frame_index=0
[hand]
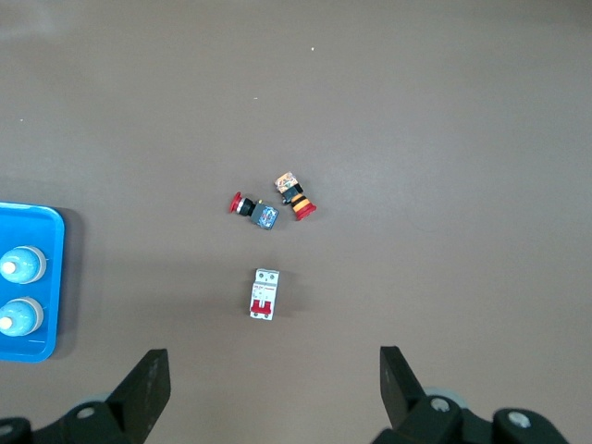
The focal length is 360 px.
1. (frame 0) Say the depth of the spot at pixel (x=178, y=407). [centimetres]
62.4cm
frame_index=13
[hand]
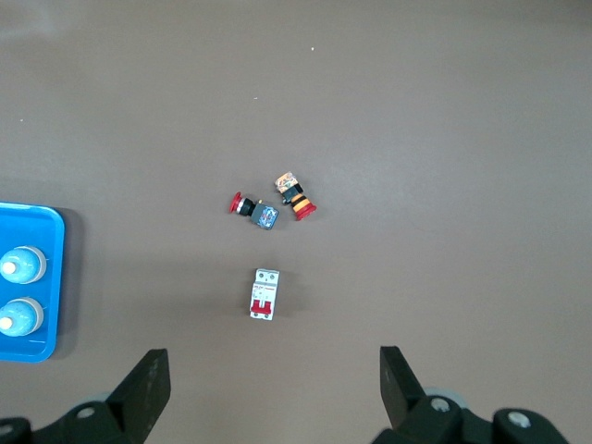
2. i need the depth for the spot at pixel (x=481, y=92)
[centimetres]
60.7cm
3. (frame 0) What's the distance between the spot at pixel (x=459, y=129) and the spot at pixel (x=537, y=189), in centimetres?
17.1cm
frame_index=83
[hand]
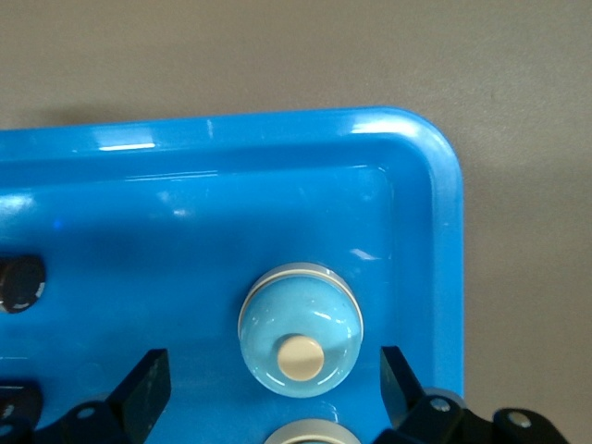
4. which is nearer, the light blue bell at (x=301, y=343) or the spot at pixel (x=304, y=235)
the light blue bell at (x=301, y=343)
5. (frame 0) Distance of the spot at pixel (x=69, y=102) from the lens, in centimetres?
61.0cm
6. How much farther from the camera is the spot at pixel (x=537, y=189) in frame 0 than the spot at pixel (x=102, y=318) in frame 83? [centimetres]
41.7cm
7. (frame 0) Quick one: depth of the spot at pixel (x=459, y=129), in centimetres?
60.9cm
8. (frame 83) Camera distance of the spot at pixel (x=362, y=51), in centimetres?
18.2cm
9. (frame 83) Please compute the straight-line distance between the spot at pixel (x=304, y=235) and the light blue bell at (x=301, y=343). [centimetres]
5.7cm
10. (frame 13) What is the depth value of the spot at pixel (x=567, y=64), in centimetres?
60.5cm
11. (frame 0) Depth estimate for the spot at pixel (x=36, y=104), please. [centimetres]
61.0cm
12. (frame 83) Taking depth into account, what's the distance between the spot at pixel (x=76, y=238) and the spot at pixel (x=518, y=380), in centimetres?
25.5cm
